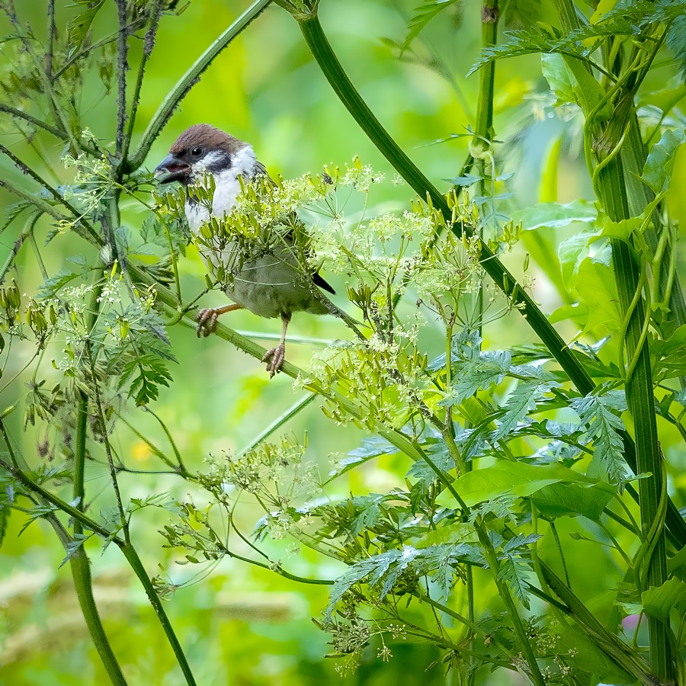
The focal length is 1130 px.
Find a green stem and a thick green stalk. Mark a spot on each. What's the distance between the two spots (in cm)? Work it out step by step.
Green stem: at (437, 199), depth ≈ 51.4 cm
Thick green stalk: at (638, 399), depth ≈ 48.8 cm
Difference in the image plane ≈ 12.3 cm
Depth difference = 51.4 − 48.8 = 2.6 cm
Straight-line distance = √(difference in the image plane² + depth difference²) = √(12.3² + 2.6²) = 12.6 cm
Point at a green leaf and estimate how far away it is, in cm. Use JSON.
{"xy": [506, 482], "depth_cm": 48.3}
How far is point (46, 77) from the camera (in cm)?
55.1
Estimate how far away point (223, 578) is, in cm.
74.9
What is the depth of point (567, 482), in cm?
48.5
